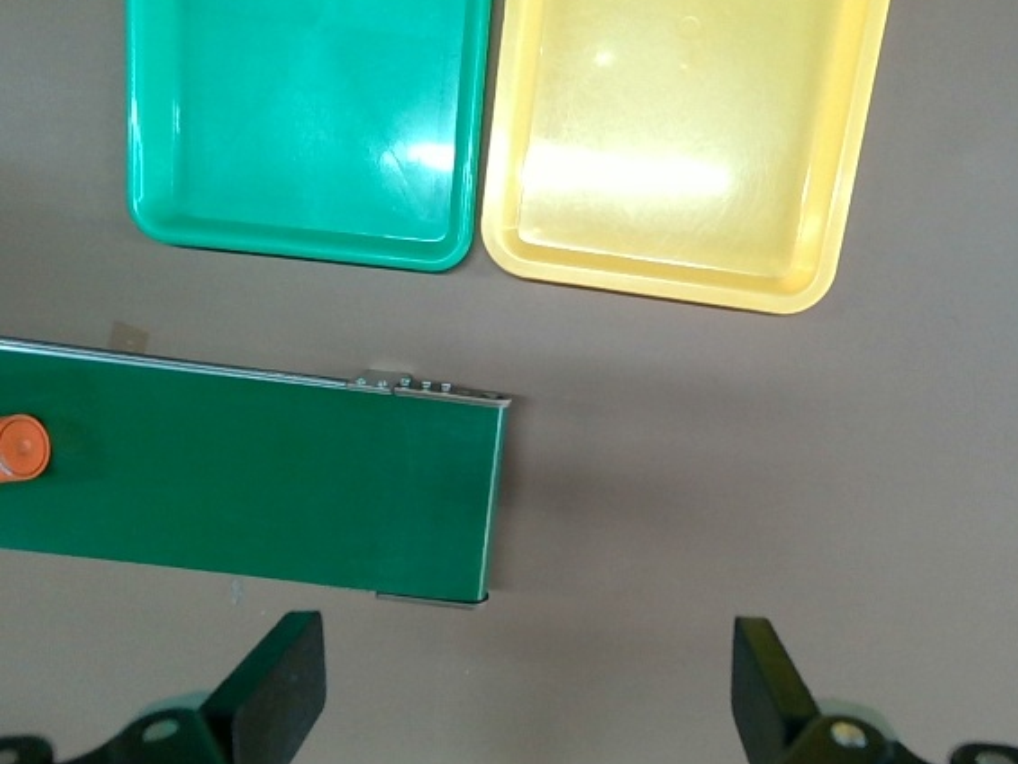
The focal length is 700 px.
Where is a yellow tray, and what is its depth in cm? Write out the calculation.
Position in the image: (687, 83)
Endpoints: (496, 89), (861, 131)
Apparent span = √((861 - 496)² + (131 - 89)²) = 367 px
Physical span ≈ 26.5 cm
Distance from the camera = focal length · physical span / apparent span = 700 · 26.5 / 367 = 50.5 cm
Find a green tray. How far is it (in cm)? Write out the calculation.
Position in the image: (307, 78)
Endpoints: (128, 108), (481, 108)
Apparent span = 481 - 128 = 353 px
Physical span ≈ 25.4 cm
Distance from the camera = focal length · physical span / apparent span = 700 · 25.4 / 353 = 50.4 cm
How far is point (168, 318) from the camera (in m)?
0.54
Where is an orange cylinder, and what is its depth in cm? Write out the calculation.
Position in the image: (26, 447)
Endpoints: (25, 415), (25, 480)
Apparent span = 480 - 415 = 65 px
Physical span ≈ 4.5 cm
Distance from the camera = focal length · physical span / apparent span = 700 · 4.5 / 65 = 48.5 cm
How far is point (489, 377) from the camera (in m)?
0.56
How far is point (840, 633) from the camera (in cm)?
60.0
